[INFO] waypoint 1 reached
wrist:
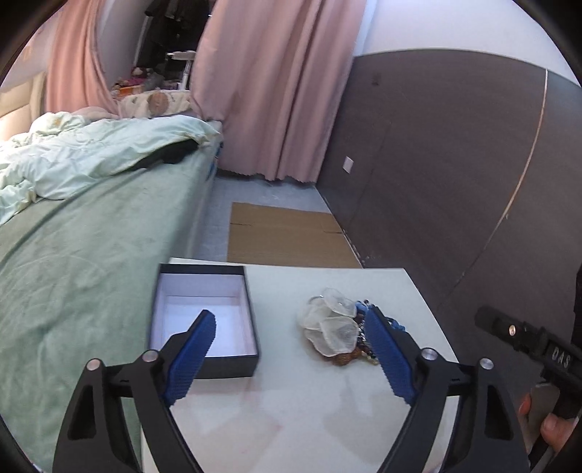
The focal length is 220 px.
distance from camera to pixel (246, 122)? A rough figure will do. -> 137 cm.
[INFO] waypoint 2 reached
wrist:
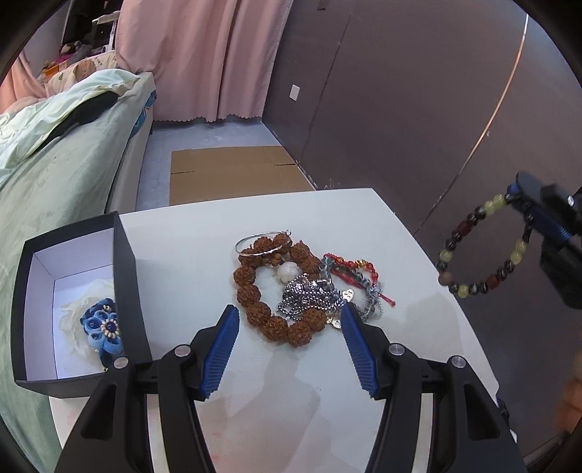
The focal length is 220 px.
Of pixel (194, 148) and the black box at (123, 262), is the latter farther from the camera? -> no
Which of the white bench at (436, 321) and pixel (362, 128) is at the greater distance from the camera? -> pixel (362, 128)
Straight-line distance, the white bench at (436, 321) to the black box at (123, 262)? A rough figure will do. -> About 31 cm apart.
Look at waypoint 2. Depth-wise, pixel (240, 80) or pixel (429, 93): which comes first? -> Pretty sure it's pixel (429, 93).
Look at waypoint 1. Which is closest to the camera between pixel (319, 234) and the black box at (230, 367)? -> I'd say the black box at (230, 367).
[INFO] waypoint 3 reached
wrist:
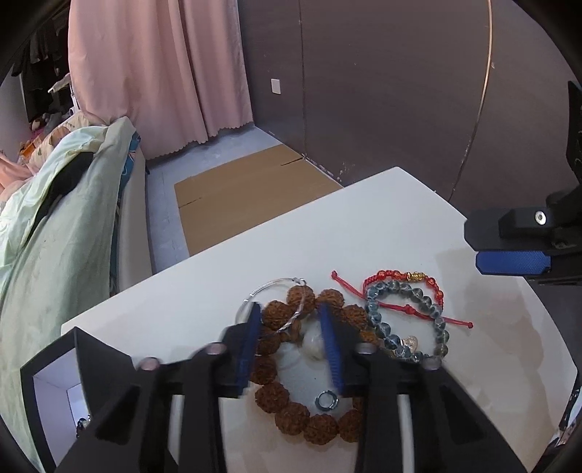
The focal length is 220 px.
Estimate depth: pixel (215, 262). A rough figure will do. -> Close to 18 cm.
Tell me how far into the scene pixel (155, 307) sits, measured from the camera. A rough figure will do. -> Somewhere near 15 cm.
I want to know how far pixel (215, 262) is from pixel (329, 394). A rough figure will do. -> Close to 13 cm.
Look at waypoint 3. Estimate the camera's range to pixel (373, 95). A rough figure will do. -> Roughly 56 cm.
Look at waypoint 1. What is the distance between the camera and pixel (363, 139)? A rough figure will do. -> Its depth is about 119 cm.
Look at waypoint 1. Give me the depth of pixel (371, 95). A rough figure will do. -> It's about 107 cm away.
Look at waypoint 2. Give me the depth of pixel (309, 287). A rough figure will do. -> Somewhere near 19 cm.
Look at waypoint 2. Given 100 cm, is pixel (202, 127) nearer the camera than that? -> no
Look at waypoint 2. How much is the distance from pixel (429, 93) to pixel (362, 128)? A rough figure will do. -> About 32 cm, straight-line.
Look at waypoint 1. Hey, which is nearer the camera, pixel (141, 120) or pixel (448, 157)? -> Pixel (448, 157), I think.
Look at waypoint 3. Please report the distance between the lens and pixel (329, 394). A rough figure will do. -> 11 cm, roughly.
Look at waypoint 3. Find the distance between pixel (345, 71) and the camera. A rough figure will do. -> 58 cm, roughly.
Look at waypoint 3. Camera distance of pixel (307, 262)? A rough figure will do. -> Roughly 17 cm from the viewpoint.
